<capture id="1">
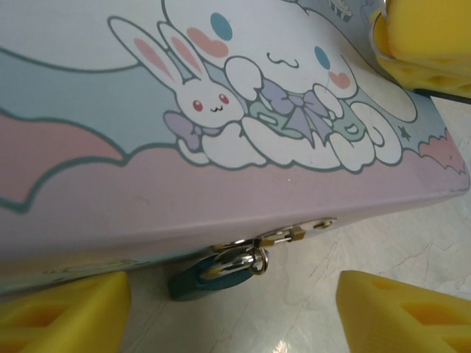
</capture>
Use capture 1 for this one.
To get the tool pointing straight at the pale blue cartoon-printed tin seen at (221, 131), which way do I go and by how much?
Left 0 cm and up 6 cm
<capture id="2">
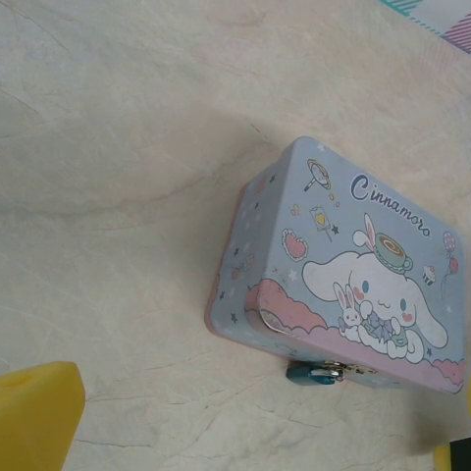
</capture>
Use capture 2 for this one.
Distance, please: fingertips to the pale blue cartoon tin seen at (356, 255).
16 cm
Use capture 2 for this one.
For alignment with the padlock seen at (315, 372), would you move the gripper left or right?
Right
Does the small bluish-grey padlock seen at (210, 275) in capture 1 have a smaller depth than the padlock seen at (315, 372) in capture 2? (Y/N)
Y
